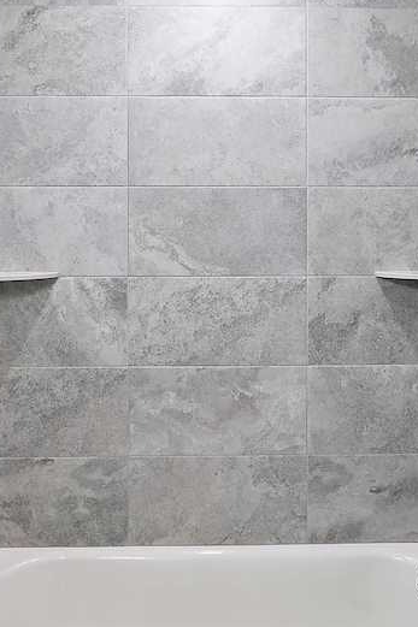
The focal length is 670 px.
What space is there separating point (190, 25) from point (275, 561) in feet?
5.46

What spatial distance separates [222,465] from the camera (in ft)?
7.08

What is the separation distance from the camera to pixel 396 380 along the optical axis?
7.01ft

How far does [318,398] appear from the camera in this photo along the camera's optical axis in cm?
213

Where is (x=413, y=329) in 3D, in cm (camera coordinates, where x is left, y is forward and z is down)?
(-64, 212, 5)

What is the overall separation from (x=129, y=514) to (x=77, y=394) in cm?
41

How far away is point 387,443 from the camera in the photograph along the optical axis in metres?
2.16

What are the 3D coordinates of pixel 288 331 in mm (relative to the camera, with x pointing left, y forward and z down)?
(-249, 2112, 53)

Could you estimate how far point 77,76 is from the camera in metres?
2.04

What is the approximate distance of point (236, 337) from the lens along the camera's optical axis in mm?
2111

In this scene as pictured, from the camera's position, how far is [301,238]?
6.84 ft

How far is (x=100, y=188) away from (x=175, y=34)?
1.75 feet

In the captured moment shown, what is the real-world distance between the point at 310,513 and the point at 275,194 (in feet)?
3.30

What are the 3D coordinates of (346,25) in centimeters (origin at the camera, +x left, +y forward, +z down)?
(-43, 202, -90)

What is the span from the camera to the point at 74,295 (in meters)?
2.11

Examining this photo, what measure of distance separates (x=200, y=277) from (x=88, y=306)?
0.36 metres

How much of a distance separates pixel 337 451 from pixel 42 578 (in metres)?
0.97

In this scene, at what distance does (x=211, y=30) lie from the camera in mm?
2021
